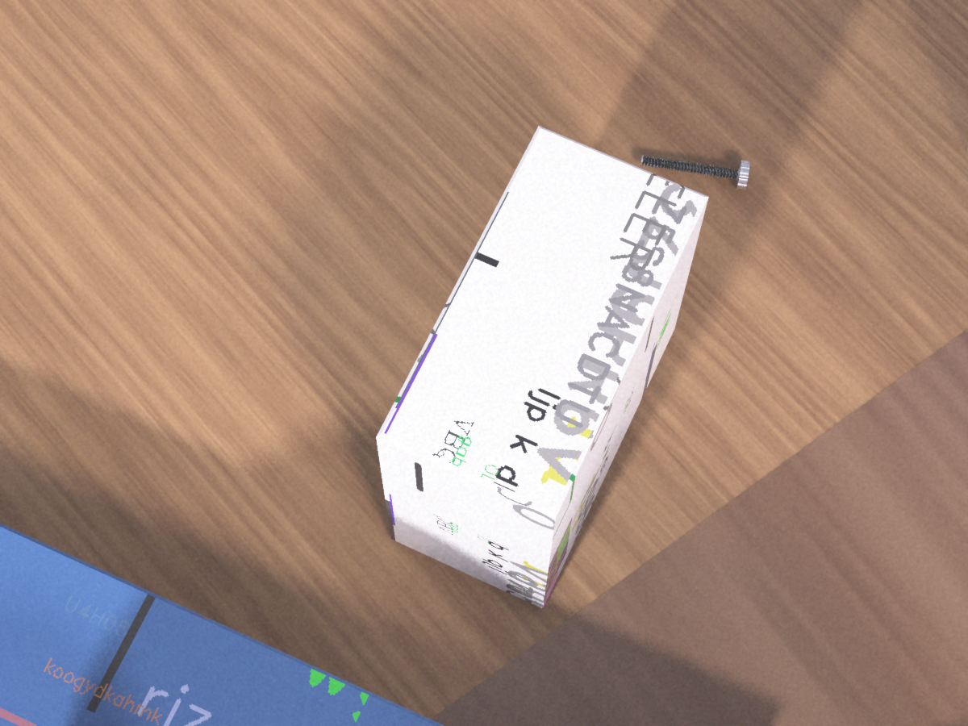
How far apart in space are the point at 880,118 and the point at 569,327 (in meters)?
0.138

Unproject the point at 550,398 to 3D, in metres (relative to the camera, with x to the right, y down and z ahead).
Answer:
(0.013, 0.007, 0.360)

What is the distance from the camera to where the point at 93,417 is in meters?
0.433

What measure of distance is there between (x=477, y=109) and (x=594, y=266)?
0.105 metres

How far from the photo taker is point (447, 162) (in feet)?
1.502

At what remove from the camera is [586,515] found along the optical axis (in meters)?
0.424

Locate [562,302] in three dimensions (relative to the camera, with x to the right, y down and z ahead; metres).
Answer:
(0.015, -0.012, 0.367)

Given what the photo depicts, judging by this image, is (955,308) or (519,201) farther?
(955,308)

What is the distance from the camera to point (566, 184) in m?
0.377

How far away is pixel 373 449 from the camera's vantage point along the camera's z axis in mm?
431

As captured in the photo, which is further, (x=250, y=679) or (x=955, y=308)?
(x=955, y=308)

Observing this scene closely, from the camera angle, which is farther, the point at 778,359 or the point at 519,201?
the point at 778,359

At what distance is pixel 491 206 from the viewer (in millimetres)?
453

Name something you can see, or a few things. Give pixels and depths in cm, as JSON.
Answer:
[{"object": "box", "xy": [538, 365], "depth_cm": 36.2}]

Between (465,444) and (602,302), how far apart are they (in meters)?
0.040

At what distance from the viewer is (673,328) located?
43.6 cm

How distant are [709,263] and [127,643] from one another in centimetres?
16.5

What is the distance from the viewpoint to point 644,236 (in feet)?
1.222
